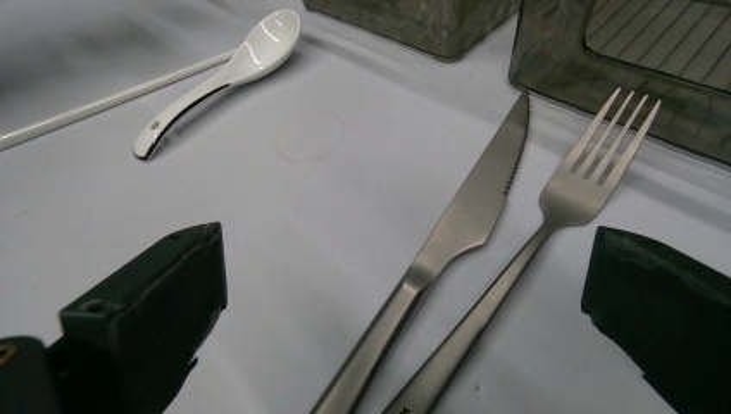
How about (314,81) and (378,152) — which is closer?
(378,152)

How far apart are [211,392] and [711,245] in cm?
19.0

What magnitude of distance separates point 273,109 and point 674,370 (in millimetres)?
211

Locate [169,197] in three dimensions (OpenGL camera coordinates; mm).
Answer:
(-101, 6, -194)

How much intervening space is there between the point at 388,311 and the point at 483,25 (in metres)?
0.182

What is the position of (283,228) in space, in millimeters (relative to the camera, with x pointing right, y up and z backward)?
(-37, -9, -171)

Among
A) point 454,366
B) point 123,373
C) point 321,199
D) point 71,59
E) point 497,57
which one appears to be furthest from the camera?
point 71,59

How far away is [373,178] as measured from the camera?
180 millimetres

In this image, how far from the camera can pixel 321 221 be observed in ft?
0.557

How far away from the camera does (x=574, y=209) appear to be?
15.2 centimetres

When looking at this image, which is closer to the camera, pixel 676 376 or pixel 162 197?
pixel 676 376

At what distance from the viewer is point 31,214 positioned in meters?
0.202

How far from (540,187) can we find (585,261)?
0.037 meters

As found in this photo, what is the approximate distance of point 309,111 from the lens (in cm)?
21.7

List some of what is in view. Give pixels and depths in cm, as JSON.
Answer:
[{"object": "steel serrated knife", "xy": [466, 225], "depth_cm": 15.7}, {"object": "steel four-tined fork", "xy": [595, 164], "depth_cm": 16.6}]

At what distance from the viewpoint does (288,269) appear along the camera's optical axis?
158mm

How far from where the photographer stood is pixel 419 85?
0.705ft

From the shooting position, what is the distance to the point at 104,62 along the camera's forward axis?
0.290 m
